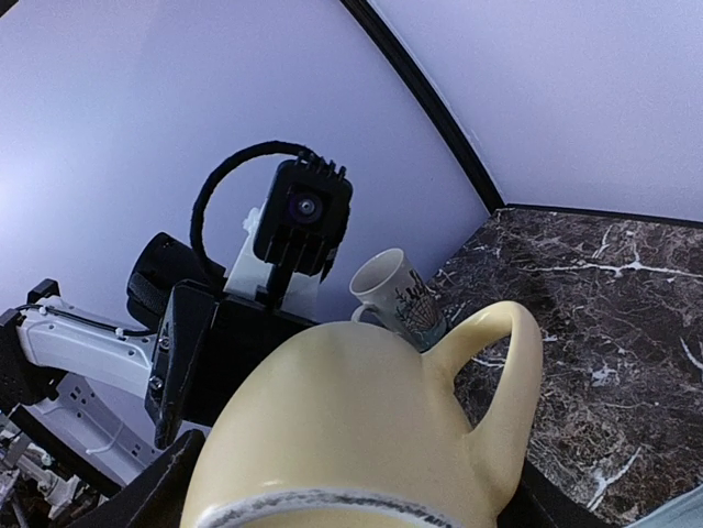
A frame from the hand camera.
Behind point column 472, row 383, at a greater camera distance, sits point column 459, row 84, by 0.16m.
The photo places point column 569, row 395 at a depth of 0.33m.
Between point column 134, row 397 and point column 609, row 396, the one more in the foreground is point column 609, row 396.
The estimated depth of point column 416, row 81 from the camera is 0.65m.
